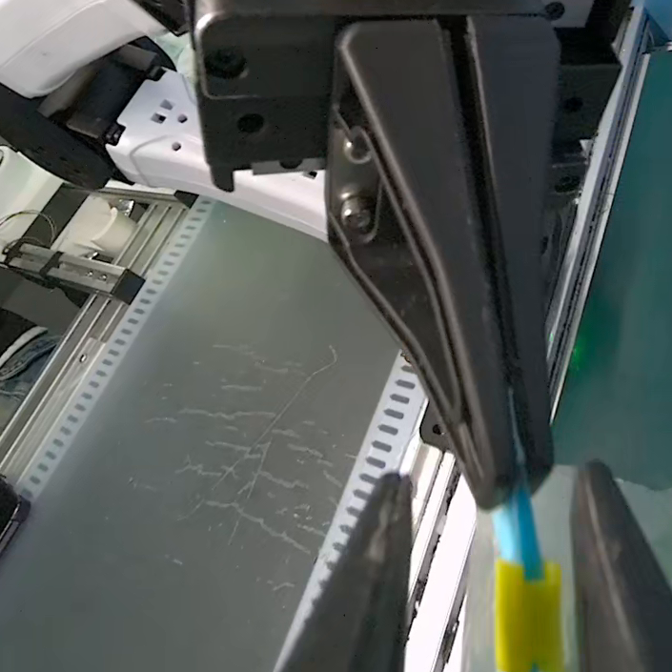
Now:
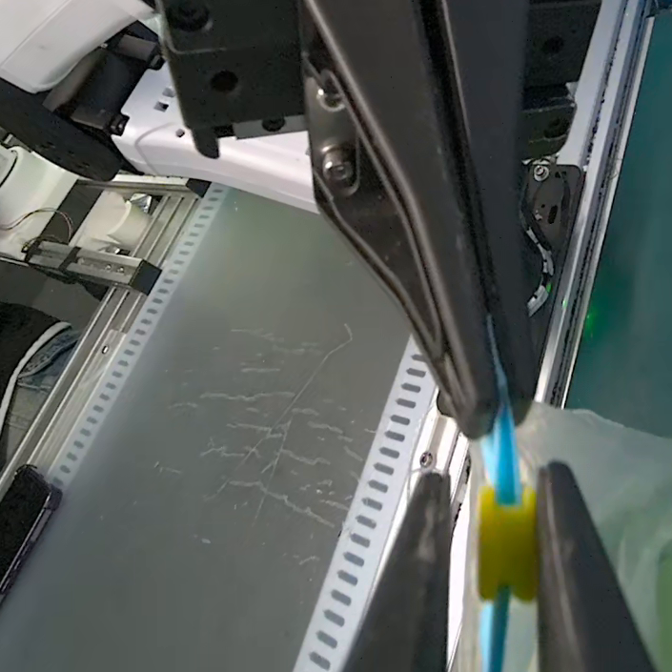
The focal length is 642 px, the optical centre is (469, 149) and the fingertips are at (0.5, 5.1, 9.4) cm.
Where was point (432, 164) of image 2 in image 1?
[461, 233]
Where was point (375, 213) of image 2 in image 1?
[390, 262]
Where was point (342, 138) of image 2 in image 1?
[362, 186]
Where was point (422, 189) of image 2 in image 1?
[450, 256]
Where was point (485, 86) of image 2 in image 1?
[515, 157]
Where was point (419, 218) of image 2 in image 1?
[445, 284]
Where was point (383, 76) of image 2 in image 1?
[416, 141]
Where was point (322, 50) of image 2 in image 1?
[355, 107]
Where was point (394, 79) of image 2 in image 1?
[427, 144]
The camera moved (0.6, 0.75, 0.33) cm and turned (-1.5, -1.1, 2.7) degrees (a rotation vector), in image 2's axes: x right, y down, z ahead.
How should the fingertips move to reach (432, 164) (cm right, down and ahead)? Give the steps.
In image 1: (461, 233)
Lens distortion: small, but non-square pixels can throw off triangulation
Depth ≈ 11.8 cm
Right of the camera = (x − centre x) × depth / focal length = (432 − 469) × 11.8 / 642 = -0.7 cm
Down from the camera = (y − centre y) × depth / focal length = (164 − 149) × 11.8 / 642 = 0.3 cm
Offset = (right, down, depth) − fingertips = (-0.7, 0.3, 11.8) − (0.5, 5.1, 9.4) = (-1.2, -4.8, 2.4) cm
Between the fingers? no
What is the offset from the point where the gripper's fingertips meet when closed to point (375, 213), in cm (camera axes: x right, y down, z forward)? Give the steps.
In image 1: (390, 262)
Lens distortion: small
With the camera's turn undone = (390, 262) rotated by (1.5, 1.1, -2.7) degrees = (408, 248)
Disparity in y = 248 − 213 = 35 px
Pixels from centre = 248 − 149 = 99 px
Depth = (focal length × move down − pixels from centre × move ahead) / disparity = (642 × 0.75 − 99 × 0.33) / 35 = (481.5 − 32.67) / 35 = 448.83 / 35 = 12.8 cm
Right of the camera = (x − centre x) × depth / focal length = (375 − 469) × 12.8 / 642 = -1.9 cm
Down from the camera = (y − centre y) × depth / focal length = (213 − 149) × 12.8 / 642 = 1.3 cm
Offset = (right, down, depth) − fingertips = (-1.9, 1.3, 12.8) − (0.5, 5.1, 9.4) = (-2.4, -3.8, 3.4) cm
Between the fingers? no
